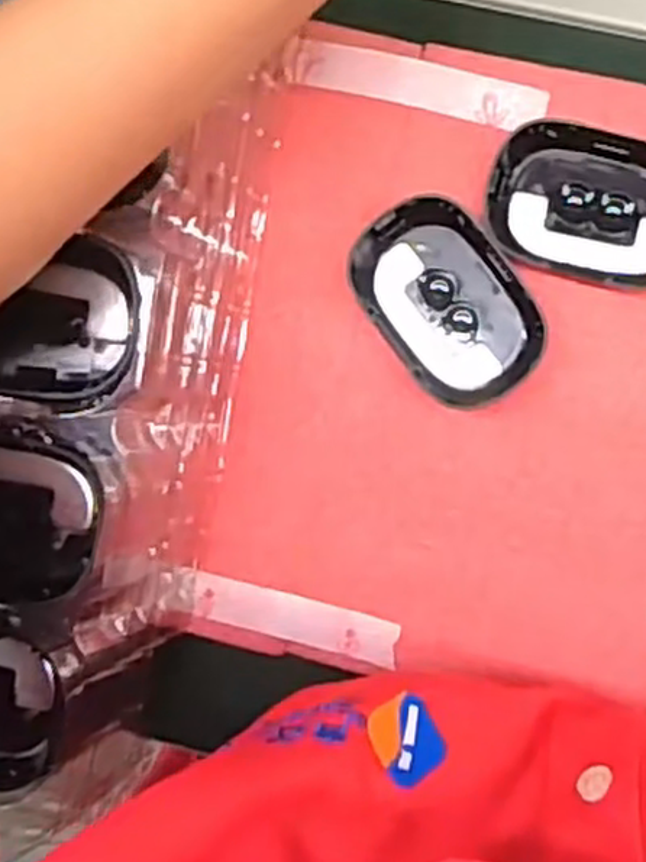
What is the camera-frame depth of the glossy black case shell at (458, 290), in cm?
41.3
